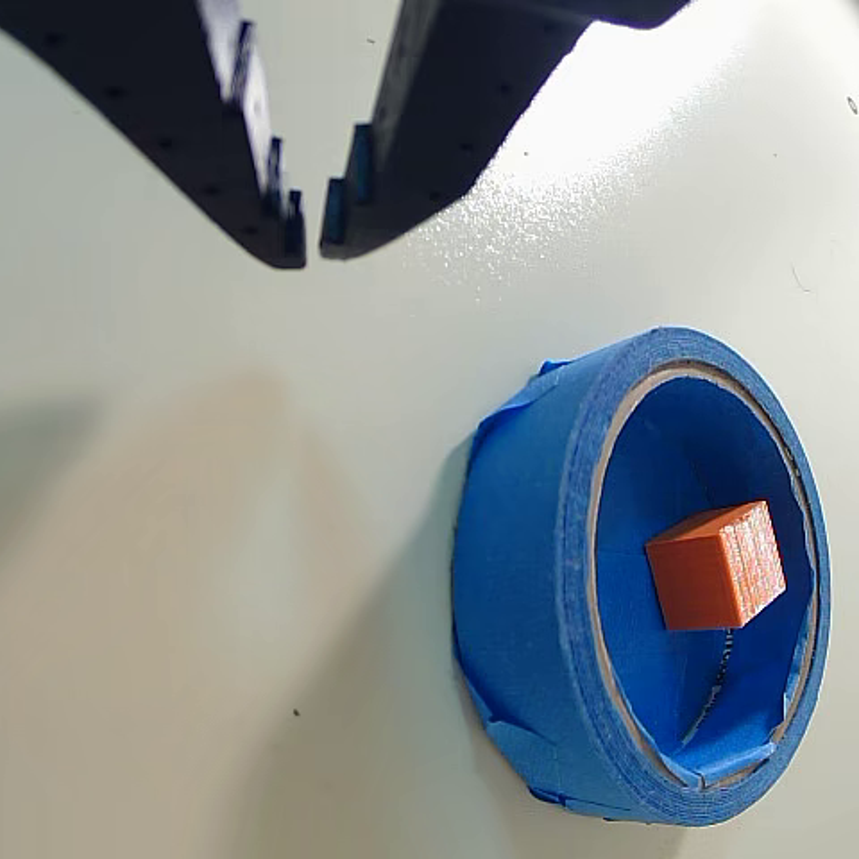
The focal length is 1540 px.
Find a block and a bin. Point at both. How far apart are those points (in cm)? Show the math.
Block: pixel (716, 566), depth ≈ 17.9 cm
Bin: pixel (528, 539), depth ≈ 16.1 cm
Gap in the image plane ≈ 2.5 cm
Depth gap = 17.9 − 16.1 = 1.8 cm
Straight-line distance = √(gap in the image plane² + depth gap²) = √(2.5² + 1.8²) = 3.1 cm
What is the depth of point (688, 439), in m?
0.189
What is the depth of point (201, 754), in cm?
14.6
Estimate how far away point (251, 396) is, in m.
0.153
